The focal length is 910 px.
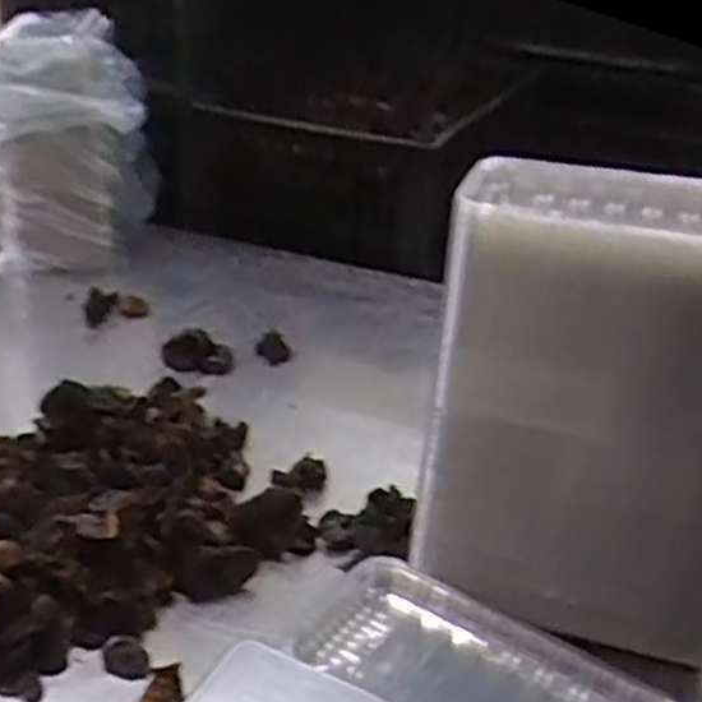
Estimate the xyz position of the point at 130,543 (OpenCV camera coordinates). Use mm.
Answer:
(-163, 142, 676)

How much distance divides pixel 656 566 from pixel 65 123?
2.924 ft

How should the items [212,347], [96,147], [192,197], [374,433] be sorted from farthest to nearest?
1. [192,197]
2. [96,147]
3. [212,347]
4. [374,433]

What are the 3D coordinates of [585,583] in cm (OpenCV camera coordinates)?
(17.7, 17.6, 68.9)

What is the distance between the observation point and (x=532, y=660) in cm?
61.2

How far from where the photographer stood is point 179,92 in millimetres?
1471

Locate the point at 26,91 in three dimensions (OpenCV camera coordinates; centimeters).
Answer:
(-39.5, -31.6, 112.0)

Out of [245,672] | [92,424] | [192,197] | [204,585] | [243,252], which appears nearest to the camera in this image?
[245,672]

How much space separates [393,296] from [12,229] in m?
0.53

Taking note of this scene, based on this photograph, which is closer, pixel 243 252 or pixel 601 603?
pixel 601 603

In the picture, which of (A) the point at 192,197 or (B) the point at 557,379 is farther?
(A) the point at 192,197

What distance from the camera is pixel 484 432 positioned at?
0.62m

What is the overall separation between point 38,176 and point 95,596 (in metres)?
0.72

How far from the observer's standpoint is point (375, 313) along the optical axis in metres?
1.22

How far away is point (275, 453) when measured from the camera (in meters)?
0.98

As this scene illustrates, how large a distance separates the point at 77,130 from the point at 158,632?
754 mm

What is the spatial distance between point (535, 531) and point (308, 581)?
0.18 m

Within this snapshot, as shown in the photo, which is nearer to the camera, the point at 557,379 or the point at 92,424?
the point at 557,379

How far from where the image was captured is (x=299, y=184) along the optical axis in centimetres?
141.0

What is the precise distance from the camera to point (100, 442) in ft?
2.51

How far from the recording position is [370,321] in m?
1.22

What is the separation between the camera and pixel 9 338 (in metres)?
1.30

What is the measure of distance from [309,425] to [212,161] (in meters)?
0.68
